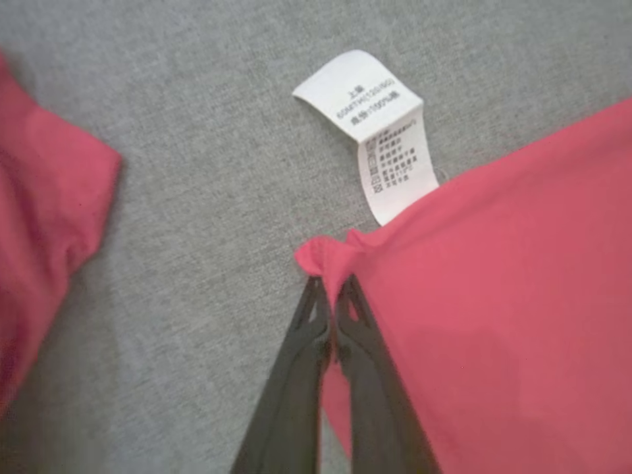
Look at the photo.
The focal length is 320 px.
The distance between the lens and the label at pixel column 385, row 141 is 10cm.
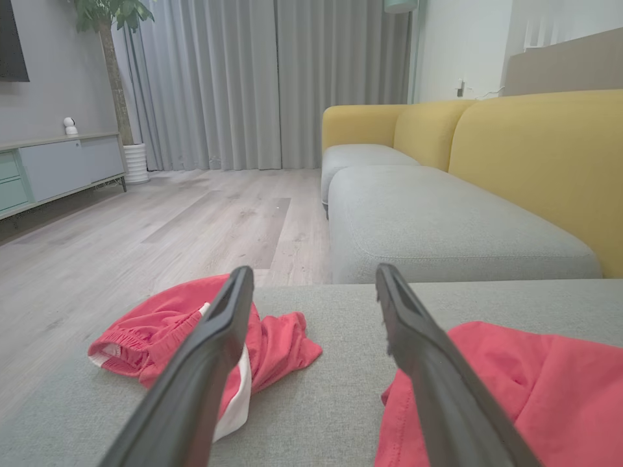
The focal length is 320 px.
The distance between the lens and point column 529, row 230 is 75cm.
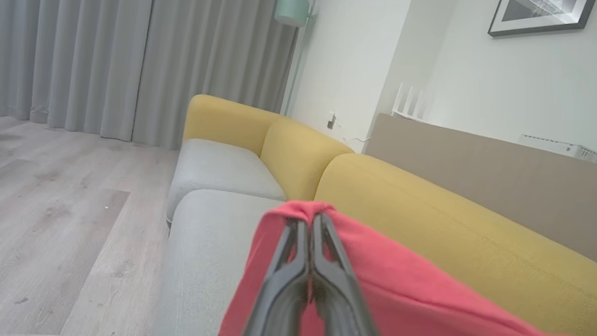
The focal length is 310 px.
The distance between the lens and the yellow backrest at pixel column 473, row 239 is 72cm.
